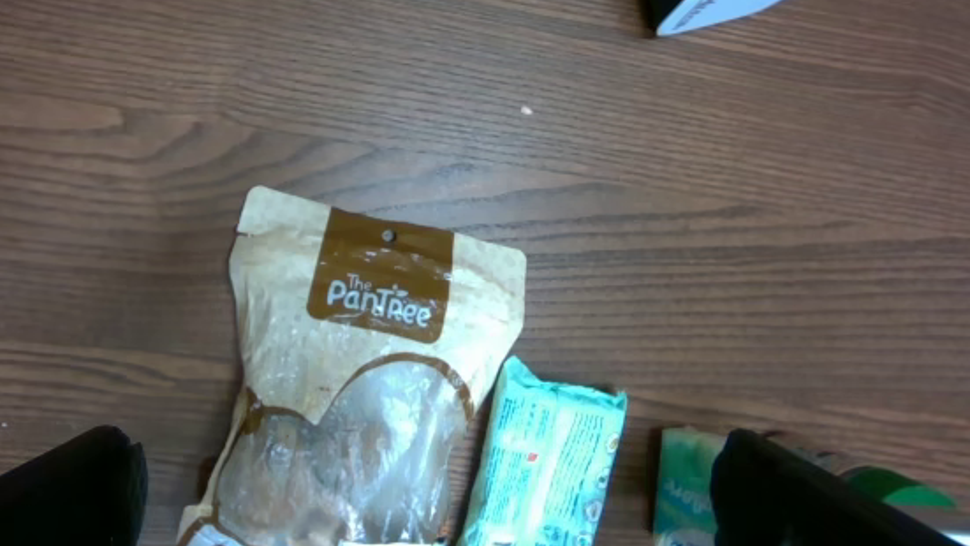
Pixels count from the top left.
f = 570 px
1. The green packet @ 555,428 closer than 11 centimeters to the fingertips? (yes/no)
no
